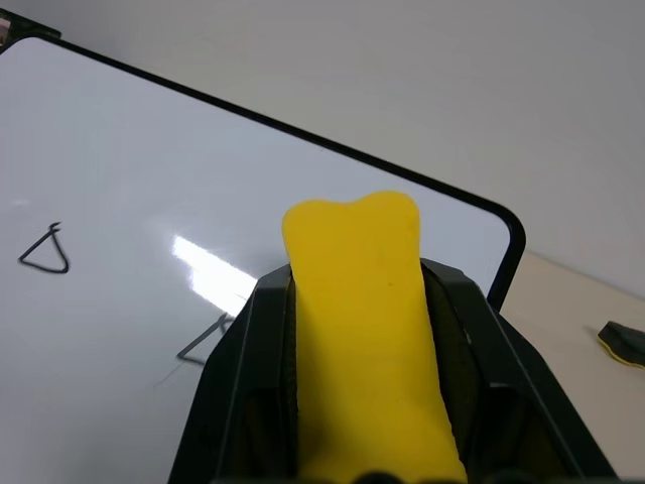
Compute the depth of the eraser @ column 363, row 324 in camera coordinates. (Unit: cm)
8.3 centimeters.
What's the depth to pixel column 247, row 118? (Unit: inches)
6.2 inches.
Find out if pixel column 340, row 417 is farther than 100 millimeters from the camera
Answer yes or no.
No.
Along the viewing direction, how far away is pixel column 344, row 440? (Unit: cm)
7.5 centimeters.
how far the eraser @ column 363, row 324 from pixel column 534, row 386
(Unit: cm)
3.3 centimeters.
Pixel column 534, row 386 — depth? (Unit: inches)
2.4 inches.
